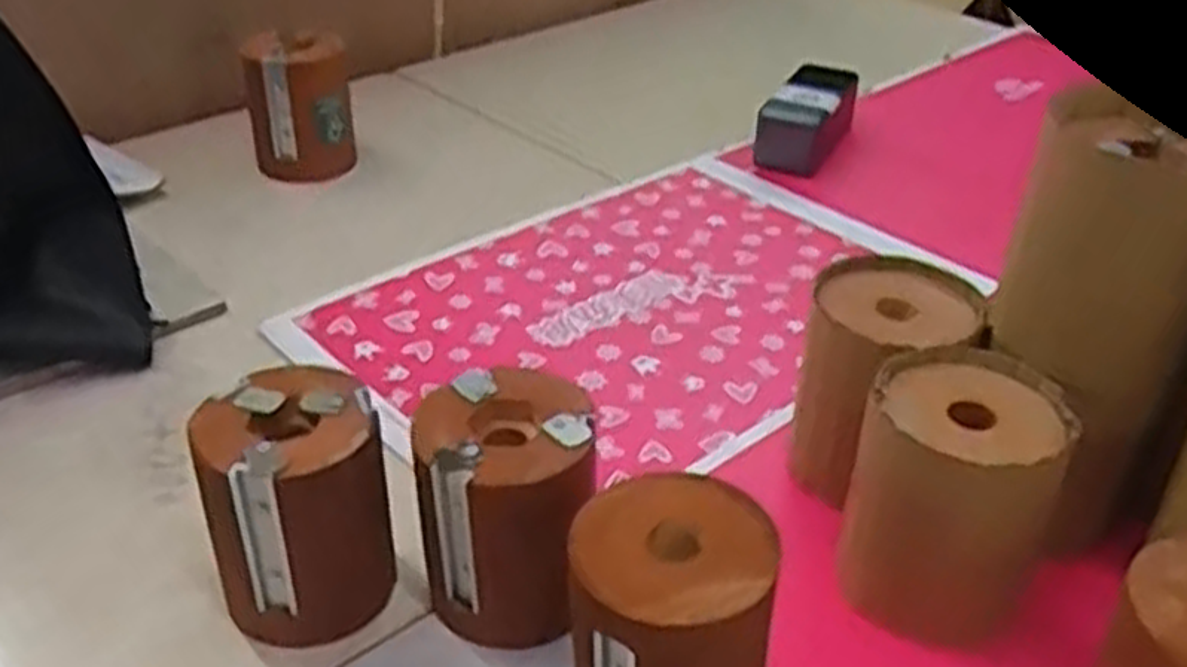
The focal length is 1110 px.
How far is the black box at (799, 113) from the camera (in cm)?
96.1
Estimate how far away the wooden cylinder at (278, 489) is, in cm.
49.8
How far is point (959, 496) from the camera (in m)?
0.462
